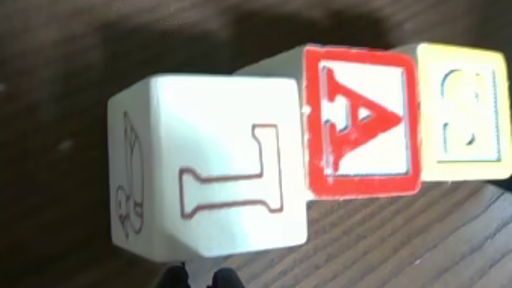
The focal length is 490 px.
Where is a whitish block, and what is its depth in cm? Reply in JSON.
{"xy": [464, 87], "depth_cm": 11.2}
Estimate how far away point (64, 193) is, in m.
0.102
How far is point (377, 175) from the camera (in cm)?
9.7
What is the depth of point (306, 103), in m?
0.092
